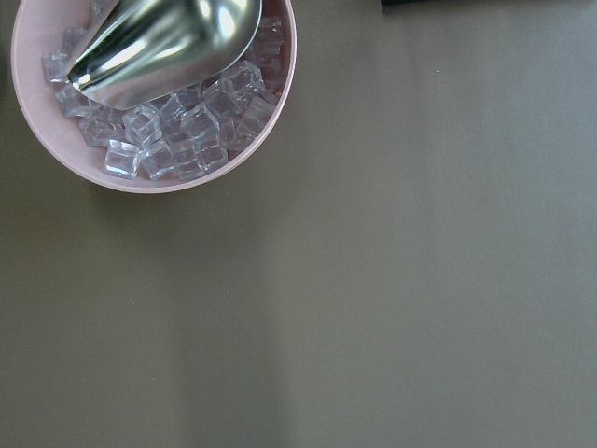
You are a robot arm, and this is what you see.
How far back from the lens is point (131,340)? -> 38.6 centimeters
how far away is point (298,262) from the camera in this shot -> 37.9 centimeters
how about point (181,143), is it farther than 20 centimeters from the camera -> yep
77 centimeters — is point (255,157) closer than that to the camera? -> yep
